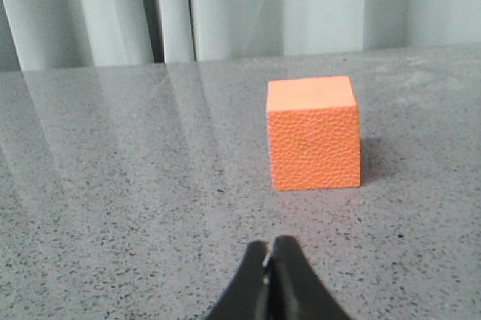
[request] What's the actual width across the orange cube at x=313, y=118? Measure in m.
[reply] 0.057
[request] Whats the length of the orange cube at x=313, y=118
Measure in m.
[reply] 0.081
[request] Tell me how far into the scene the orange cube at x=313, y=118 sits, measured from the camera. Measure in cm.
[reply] 30.3
